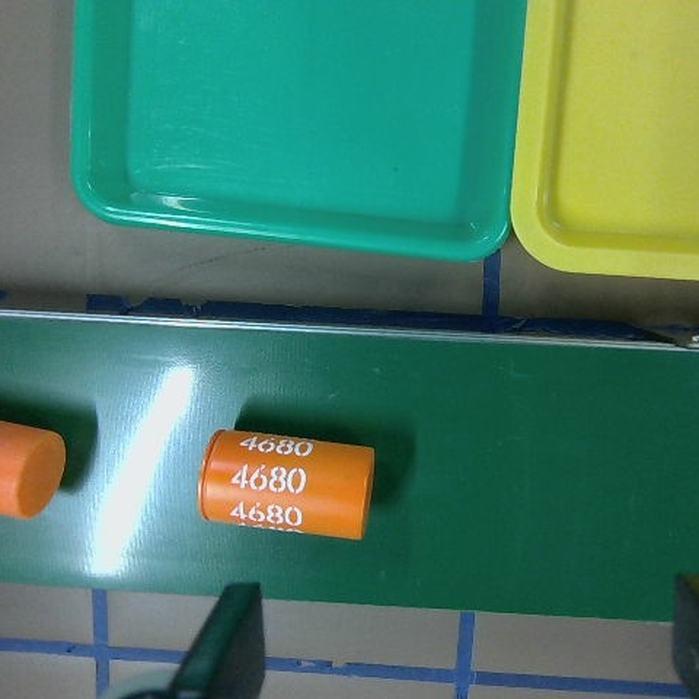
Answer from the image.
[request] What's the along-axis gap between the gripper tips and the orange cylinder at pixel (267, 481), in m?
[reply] Estimated 0.161 meters.
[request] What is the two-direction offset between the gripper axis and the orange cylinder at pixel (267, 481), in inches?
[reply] It's 3.2 inches to the left and 0.9 inches down.
